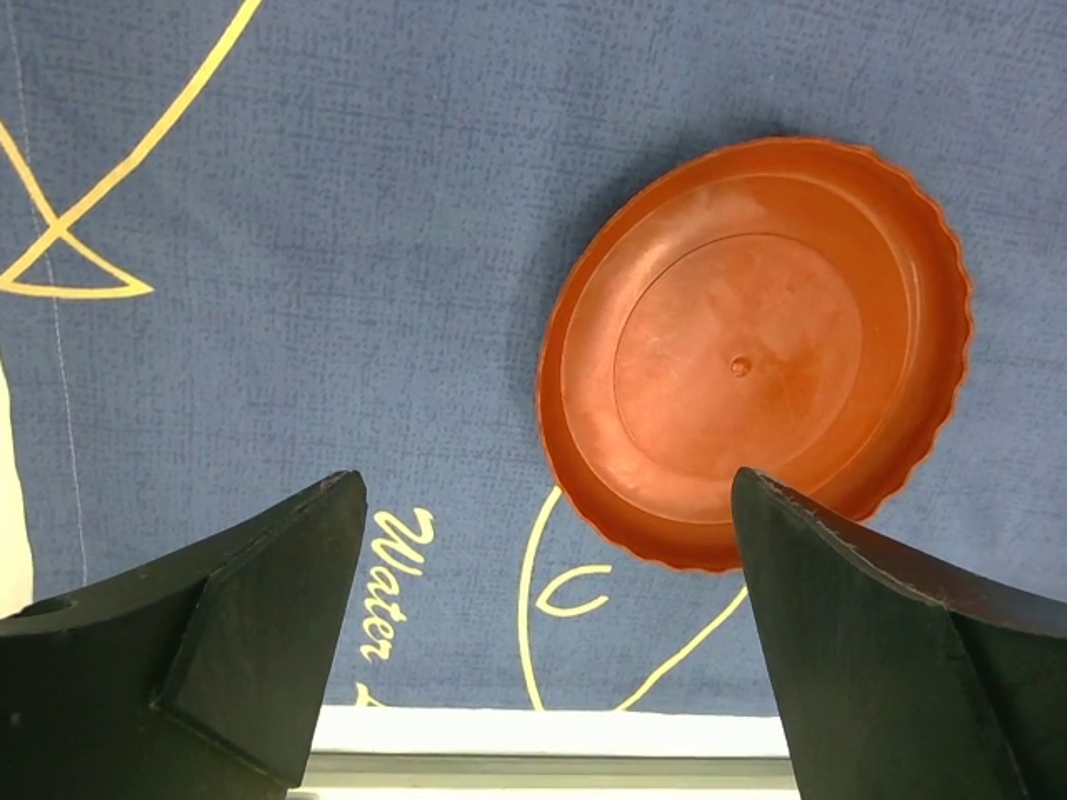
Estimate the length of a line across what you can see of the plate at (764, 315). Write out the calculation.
Physical size: about 17.1 cm
Opposite edges: (540, 430), (962, 268)
Size in the image = sqrt((962 - 540)^2 + (430 - 268)^2) = 452 px
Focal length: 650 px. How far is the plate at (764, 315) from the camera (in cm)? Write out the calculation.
Distance = focal length * physical size / size in the image = 650 * 17.1 / 452 = 24.6 cm
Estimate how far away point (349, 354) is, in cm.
24.7
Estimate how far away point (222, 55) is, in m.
0.205
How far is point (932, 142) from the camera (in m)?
0.239
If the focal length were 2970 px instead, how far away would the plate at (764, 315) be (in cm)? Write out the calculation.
Distance = focal length * physical size / size in the image = 2970 * 17.1 / 452 = 112.4 cm
